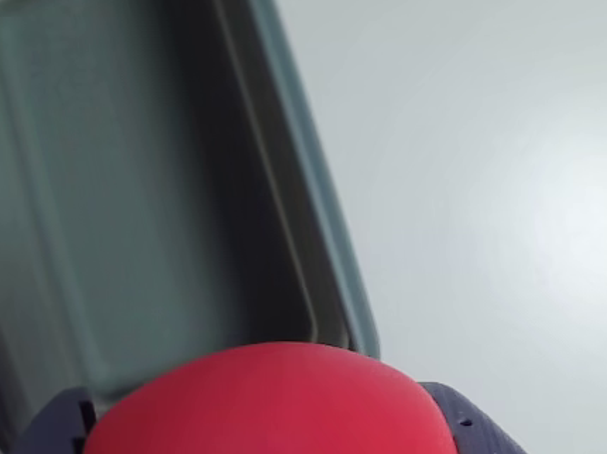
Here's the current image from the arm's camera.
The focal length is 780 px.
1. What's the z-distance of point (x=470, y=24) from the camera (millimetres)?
Seen from the camera, point (x=470, y=24) lies at a depth of 277 mm.
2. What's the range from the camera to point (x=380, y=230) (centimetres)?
Point (x=380, y=230) appears at a camera distance of 27.5 cm.
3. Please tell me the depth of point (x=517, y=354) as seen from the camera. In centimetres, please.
Seen from the camera, point (x=517, y=354) lies at a depth of 26.9 cm.
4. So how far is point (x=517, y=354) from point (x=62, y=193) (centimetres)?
Measured in 3D, the distance from point (x=517, y=354) to point (x=62, y=193) is 17.4 cm.
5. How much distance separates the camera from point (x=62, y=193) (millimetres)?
The depth of point (x=62, y=193) is 267 mm.
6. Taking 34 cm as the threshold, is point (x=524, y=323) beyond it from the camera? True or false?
False.
